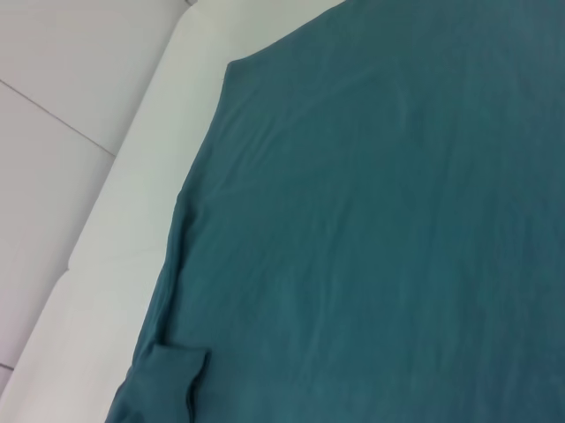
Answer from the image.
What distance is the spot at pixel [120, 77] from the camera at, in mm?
986 mm
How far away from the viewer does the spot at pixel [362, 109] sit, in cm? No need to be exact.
51 cm
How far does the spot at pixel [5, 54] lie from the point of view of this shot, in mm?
847 mm
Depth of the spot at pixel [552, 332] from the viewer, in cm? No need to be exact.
28 cm
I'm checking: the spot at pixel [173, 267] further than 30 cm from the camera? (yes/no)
yes
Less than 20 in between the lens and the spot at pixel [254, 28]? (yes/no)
no
